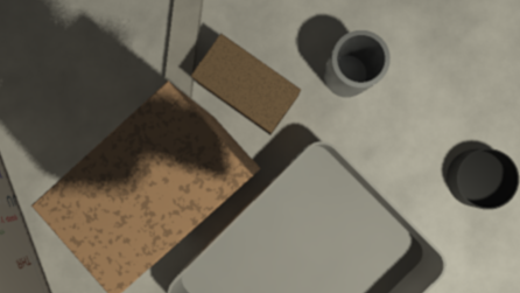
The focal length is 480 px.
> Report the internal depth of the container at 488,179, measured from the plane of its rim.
Roughly 2.5 centimeters.
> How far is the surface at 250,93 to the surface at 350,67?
Roughly 11.9 centimeters.
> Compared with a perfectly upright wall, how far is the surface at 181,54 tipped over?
Roughly 90 deg.
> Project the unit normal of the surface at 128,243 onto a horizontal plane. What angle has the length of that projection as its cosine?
Roughly 90 deg.
